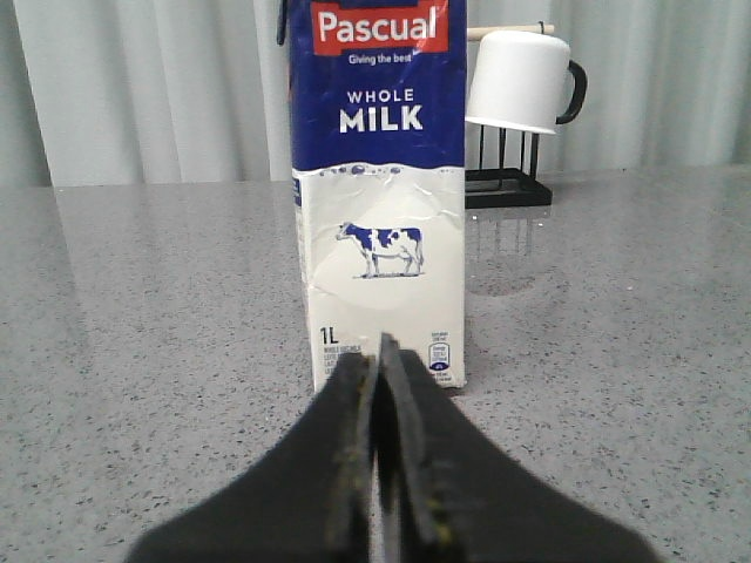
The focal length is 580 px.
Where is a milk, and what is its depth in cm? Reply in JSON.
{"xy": [377, 67], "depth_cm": 23.9}
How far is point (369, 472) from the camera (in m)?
0.07
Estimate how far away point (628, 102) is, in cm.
72.3
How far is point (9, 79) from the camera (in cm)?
71.8
